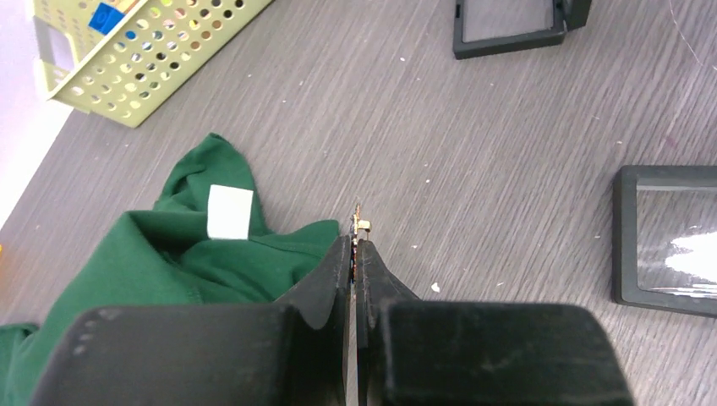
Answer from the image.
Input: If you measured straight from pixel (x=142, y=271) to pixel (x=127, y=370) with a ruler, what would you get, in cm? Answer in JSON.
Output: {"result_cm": 19.3}
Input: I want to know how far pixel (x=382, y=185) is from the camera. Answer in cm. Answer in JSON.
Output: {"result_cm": 25.8}
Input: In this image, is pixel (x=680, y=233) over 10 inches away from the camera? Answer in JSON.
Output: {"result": false}
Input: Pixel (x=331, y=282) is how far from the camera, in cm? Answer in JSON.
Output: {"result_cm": 9.6}
